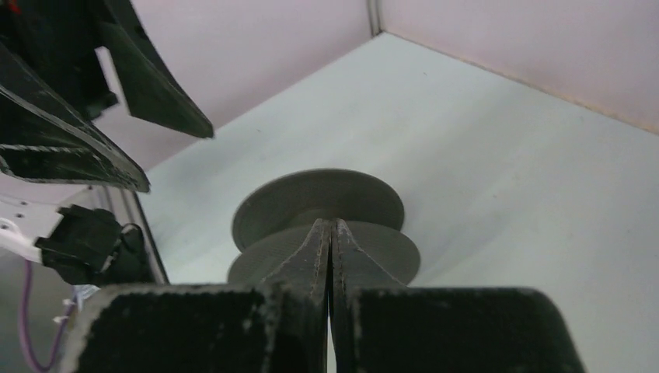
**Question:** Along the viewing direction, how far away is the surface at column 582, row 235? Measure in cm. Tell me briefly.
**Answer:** The surface at column 582, row 235 has a depth from the camera of 42.0 centimetres.

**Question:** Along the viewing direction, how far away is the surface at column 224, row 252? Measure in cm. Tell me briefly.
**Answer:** The surface at column 224, row 252 has a depth from the camera of 52.5 centimetres.

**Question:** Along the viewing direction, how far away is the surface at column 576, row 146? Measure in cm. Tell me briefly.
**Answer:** The surface at column 576, row 146 has a depth from the camera of 51.0 centimetres.

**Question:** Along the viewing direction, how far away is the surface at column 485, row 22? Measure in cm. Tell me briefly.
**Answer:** The surface at column 485, row 22 has a depth from the camera of 64.6 centimetres.

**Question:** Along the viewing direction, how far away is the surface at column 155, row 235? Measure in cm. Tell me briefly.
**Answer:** The surface at column 155, row 235 has a depth from the camera of 58.2 centimetres.

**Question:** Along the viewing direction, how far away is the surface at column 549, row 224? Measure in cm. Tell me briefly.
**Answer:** The surface at column 549, row 224 has a depth from the camera of 43.8 centimetres.

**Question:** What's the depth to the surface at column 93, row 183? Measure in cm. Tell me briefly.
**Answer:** The surface at column 93, row 183 appears at a camera distance of 19.7 centimetres.

